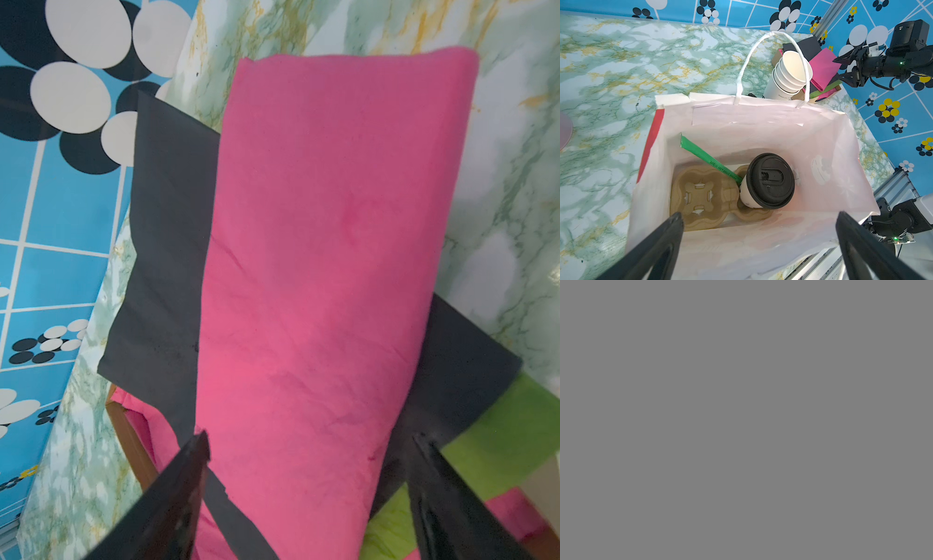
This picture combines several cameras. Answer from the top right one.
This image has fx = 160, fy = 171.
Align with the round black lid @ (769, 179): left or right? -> right
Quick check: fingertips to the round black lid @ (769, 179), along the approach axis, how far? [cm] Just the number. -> 13.2
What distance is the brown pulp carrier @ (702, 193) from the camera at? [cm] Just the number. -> 32.9
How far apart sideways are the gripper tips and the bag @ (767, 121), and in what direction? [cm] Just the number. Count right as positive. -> +1.4
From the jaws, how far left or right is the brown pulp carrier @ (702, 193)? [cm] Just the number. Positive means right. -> -11.6
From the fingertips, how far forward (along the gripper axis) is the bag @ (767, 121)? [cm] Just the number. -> 12.4
